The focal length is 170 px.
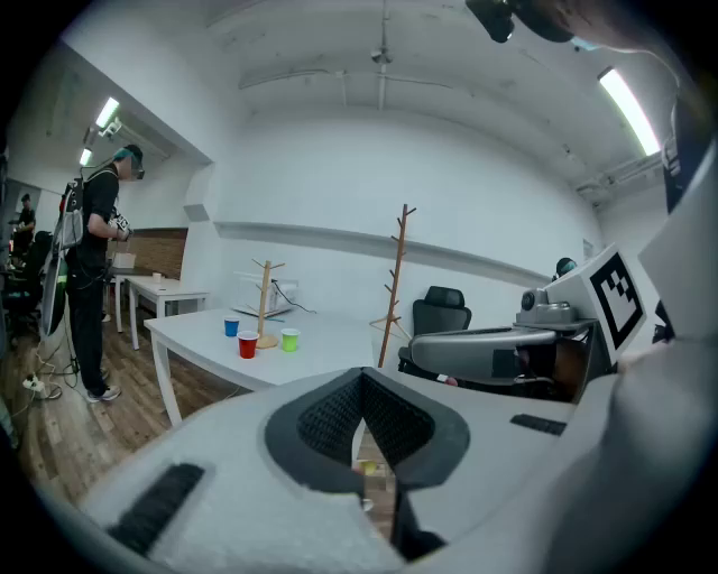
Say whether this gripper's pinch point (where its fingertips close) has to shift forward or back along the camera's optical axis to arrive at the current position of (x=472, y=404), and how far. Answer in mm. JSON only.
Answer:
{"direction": "back", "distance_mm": 55}

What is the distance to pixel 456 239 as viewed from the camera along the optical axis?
1.348 m

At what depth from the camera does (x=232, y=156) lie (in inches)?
56.27

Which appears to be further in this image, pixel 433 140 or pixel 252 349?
pixel 433 140

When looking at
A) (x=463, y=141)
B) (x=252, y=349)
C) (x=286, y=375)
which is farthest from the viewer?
(x=463, y=141)

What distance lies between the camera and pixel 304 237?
5.057ft

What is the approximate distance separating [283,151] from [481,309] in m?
2.582

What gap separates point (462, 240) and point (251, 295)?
169.5cm

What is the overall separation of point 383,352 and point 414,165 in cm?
170.3

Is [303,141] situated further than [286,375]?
Yes

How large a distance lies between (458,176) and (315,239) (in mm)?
1520

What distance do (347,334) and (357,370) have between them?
0.893m

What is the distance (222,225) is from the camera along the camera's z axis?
152.0 centimetres

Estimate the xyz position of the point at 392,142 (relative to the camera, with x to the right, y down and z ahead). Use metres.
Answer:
(0.330, -1.398, 1.364)

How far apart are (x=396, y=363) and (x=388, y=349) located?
16.7 centimetres

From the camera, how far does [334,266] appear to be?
152.1 cm

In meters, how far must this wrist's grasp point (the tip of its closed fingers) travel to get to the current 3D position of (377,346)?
1.456

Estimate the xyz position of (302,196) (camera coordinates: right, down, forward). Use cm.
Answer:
(-51.2, -80.2, 140.2)

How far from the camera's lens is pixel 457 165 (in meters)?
1.339

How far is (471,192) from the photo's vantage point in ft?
4.392

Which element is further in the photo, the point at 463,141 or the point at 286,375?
the point at 463,141

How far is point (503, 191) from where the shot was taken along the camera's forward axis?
4.339 ft

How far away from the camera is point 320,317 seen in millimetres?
1264

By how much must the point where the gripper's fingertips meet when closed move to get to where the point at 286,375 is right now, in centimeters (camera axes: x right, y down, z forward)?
(-22.2, 21.7, 33.8)

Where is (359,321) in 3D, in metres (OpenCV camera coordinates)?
(0.008, 0.306, 1.387)

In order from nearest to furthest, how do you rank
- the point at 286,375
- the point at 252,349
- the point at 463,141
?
the point at 286,375, the point at 252,349, the point at 463,141

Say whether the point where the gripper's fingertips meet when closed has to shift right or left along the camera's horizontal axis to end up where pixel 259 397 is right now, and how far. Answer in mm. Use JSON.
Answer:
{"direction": "left", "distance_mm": 53}
